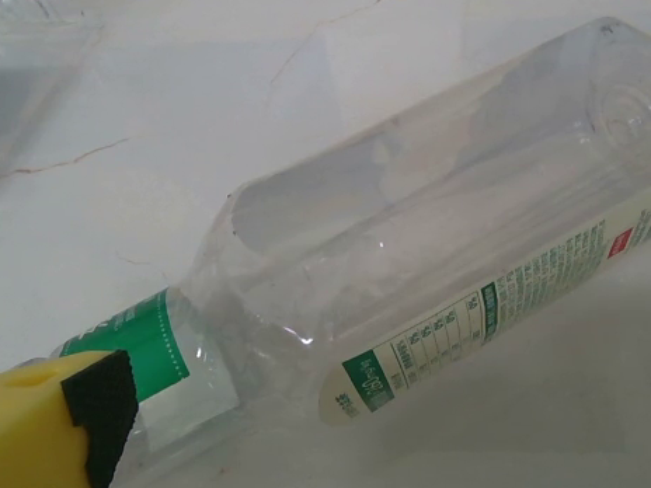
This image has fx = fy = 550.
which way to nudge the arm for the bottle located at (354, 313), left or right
left

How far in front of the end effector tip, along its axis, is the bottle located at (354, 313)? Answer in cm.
2.7

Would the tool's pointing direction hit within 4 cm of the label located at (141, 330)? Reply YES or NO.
NO.

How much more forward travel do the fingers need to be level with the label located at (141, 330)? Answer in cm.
3.0

